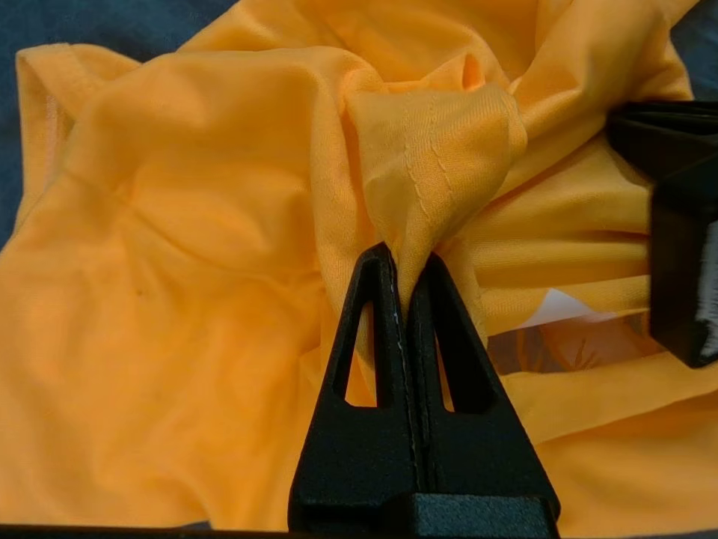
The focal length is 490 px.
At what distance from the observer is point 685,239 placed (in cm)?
10.2

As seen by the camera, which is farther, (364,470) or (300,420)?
(300,420)

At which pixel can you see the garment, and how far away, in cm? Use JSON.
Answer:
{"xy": [175, 247], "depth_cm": 16.2}

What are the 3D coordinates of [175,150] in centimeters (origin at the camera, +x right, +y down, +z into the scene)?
(-5.9, -3.8, 15.5)

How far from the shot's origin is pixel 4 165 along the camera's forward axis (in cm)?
17.1

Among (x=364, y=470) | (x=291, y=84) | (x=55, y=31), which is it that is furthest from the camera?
(x=55, y=31)

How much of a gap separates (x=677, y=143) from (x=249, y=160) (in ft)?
0.408

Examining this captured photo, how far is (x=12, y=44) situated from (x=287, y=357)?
0.149m

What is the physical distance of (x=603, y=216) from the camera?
0.147m

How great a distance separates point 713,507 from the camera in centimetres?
16.5

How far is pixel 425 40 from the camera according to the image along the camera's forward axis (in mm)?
167

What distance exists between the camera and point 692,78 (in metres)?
0.190

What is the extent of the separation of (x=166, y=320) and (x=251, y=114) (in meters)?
0.076

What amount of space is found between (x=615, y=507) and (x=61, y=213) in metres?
0.212

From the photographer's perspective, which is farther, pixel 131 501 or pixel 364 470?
pixel 131 501

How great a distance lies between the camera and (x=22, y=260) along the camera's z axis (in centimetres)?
15.6

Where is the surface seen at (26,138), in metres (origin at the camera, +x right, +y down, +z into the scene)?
(-0.117, -0.046, 0.168)

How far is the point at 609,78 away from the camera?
0.146 m
